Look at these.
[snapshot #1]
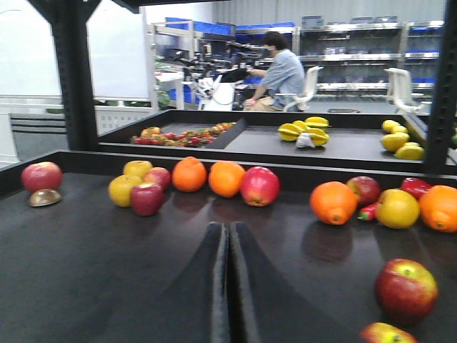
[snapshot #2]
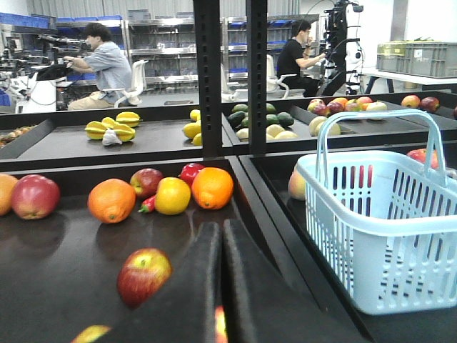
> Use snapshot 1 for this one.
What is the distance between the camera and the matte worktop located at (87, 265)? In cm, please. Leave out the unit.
63.4
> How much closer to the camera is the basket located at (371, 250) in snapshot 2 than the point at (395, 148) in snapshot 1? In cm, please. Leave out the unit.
81.6
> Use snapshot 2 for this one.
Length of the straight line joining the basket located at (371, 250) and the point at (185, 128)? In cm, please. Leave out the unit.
97.6
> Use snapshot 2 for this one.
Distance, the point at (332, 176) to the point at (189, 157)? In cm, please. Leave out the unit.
45.5
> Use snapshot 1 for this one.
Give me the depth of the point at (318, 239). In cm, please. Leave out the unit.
70.5
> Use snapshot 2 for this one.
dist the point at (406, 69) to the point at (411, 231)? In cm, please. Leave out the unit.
249.1
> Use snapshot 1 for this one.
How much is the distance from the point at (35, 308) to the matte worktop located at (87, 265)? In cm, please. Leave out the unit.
11.7
